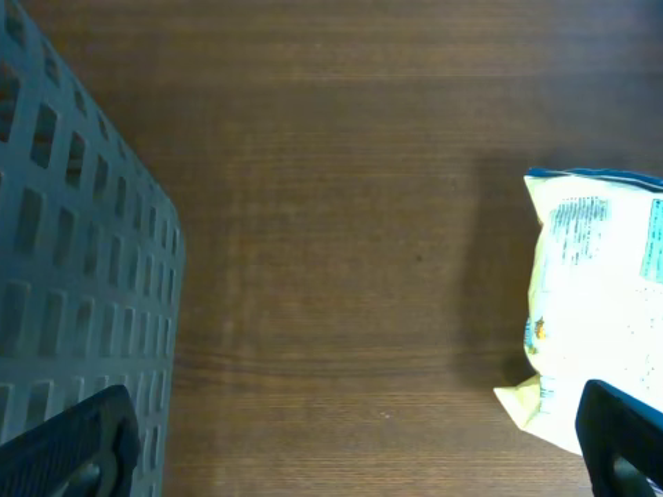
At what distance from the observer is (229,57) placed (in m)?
0.45

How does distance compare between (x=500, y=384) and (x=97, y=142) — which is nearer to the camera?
(x=97, y=142)

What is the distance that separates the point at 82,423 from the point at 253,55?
42.7cm

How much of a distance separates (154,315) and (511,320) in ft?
0.90

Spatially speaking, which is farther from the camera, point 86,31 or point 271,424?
point 86,31

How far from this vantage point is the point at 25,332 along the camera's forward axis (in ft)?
0.58

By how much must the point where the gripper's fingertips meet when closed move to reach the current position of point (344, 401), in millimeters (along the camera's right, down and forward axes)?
(6, 87, 261)

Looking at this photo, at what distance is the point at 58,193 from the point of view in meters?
0.20

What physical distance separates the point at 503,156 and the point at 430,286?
0.448 feet

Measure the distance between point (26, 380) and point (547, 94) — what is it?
1.428 ft

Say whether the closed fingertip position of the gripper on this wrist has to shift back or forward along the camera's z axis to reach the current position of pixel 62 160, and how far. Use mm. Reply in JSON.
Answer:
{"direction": "forward", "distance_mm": 102}

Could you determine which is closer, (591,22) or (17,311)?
(17,311)

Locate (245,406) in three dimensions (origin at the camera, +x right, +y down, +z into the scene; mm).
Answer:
(-69, 127, 363)

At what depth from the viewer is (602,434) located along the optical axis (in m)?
0.08

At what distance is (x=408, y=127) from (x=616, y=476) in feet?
1.20

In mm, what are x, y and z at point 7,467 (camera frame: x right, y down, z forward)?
(-45, 31, 65)

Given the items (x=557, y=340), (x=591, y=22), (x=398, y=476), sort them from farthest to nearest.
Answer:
(x=591, y=22) → (x=398, y=476) → (x=557, y=340)

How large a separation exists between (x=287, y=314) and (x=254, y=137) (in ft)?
0.55

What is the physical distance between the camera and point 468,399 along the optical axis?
13.64 inches

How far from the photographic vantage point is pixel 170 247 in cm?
35.5

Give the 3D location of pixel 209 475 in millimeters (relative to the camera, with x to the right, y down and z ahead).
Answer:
(-95, 177, 353)

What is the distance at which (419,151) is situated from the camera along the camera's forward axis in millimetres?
403

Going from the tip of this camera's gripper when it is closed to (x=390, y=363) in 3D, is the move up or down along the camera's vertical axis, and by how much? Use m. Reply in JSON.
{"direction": "down", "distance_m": 0.059}

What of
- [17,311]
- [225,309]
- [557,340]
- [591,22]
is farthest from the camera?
[591,22]

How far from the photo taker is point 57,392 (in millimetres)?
201

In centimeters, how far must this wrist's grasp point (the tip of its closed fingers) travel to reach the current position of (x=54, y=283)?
15.9

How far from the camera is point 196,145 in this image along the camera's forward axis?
0.43 meters
